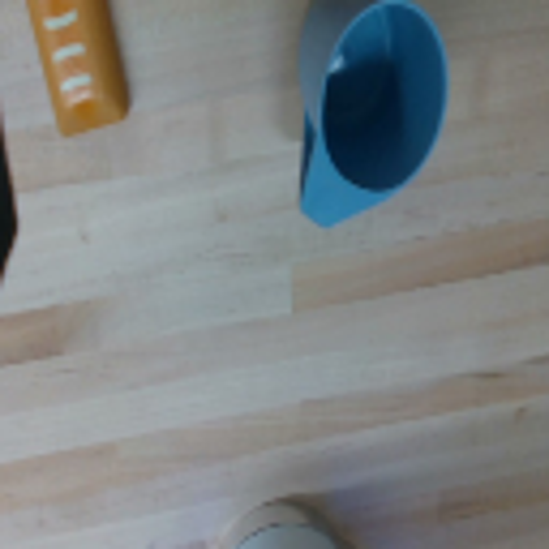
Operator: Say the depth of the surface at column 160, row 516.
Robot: 0.510 m
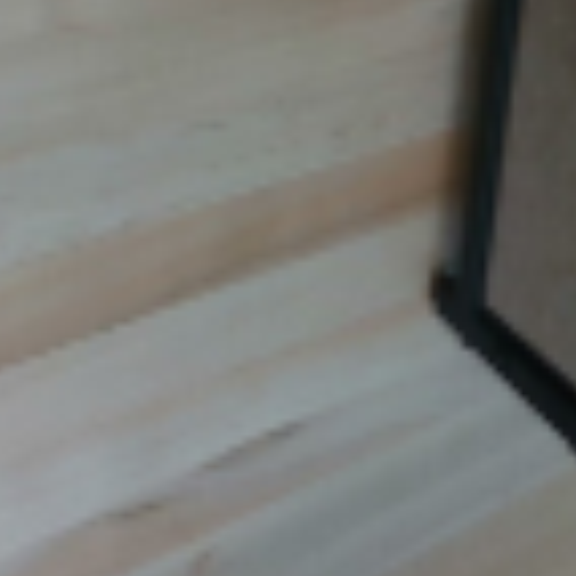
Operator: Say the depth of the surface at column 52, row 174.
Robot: 0.417 m
